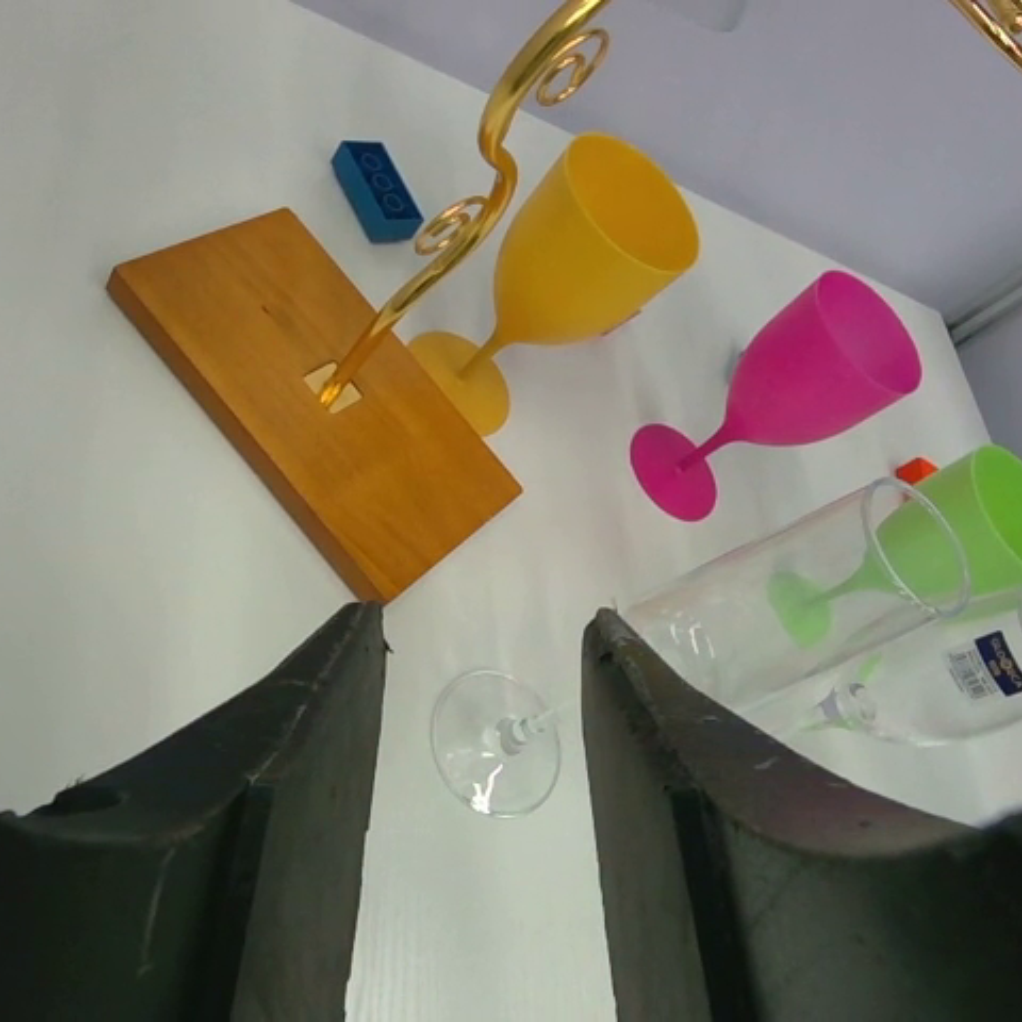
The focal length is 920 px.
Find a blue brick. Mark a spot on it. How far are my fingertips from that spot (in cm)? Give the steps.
Where the fingertips would meet: at (475, 630), depth ≈ 14.9 cm
Blue brick: at (369, 175), depth ≈ 57.2 cm
Forward = object depth − fingertip depth = 57.2 − 14.9 = 42.3 cm
Right of the fingertips ≈ -6.6 cm
Down from the fingertips ≈ -22.8 cm
Distance = √(forward² + right² + down²) = √(42.3² + (-6.6)² + (-22.8)²) = 48.5 cm
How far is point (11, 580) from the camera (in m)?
0.374
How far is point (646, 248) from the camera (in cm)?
47.4
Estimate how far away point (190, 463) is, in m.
0.440
